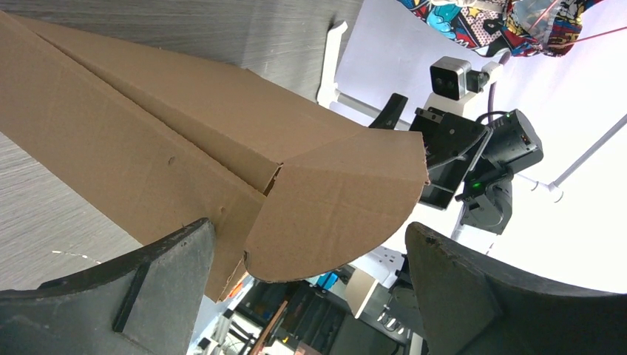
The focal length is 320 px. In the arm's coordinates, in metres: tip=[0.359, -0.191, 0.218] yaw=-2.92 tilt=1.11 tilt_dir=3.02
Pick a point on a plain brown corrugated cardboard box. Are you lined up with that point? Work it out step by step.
Plain brown corrugated cardboard box: at (179, 140)
Where the gripper would land if lowered vertically: (4, 60)
Error right in the picture ≈ -0.001 m
Error up in the picture ≈ 0.020 m (measured parallel to the ground, though from here the point appears below the landing spot)
Picture right, in the arm's axes = (cos(yaw), sin(yaw)) = (cos(-2.92), sin(-2.92)) = (-0.976, -0.220)
Picture up, in the arm's axes = (-sin(yaw), cos(yaw)) = (0.220, -0.976)
Move = error right × picture right + error up × picture up = -0.001 × (-0.976, -0.220) + 0.020 × (0.220, -0.976) = (0.005, -0.019) m
New position = tip + move = (0.359, -0.191) + (0.005, -0.019) = (0.364, -0.210) m
Length of the move = √(0.005² + (-0.019)²) = 0.01965 m
Lined up (within 0.02 m)? 0.01965 < 0.02, so yes
